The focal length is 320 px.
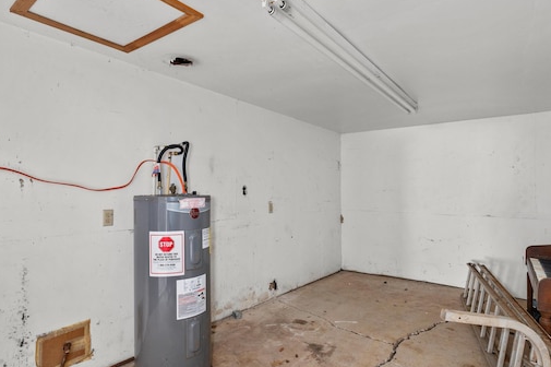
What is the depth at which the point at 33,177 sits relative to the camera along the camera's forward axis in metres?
1.88

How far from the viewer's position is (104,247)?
2.18 metres

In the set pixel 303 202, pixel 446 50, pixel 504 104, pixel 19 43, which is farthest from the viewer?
pixel 303 202

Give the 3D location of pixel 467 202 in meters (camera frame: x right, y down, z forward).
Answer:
(2.48, 0.26, 4.22)

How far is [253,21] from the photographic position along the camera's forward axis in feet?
5.92

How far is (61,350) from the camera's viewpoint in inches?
76.2

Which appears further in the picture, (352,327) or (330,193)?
(330,193)

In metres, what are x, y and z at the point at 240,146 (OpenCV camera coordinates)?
(-0.37, -0.38, 3.38)

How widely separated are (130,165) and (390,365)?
2.42 metres

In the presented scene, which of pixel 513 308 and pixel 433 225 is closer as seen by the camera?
pixel 513 308

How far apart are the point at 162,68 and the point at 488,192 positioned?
4.01 metres

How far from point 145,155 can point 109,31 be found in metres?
0.89

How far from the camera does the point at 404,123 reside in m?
4.46

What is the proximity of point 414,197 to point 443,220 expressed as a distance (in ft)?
1.58

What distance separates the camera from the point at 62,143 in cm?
202

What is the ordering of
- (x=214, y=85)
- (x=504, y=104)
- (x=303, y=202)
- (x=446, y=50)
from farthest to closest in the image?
1. (x=303, y=202)
2. (x=504, y=104)
3. (x=214, y=85)
4. (x=446, y=50)

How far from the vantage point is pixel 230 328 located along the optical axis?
2.89 metres

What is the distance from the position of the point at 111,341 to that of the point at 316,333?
1670 mm

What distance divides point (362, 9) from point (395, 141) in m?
3.31

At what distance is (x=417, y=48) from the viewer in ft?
7.13

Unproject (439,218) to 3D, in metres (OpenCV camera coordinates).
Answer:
(2.22, 0.49, 4.41)

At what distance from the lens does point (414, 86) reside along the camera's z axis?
2959 millimetres

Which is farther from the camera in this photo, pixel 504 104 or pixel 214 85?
pixel 504 104
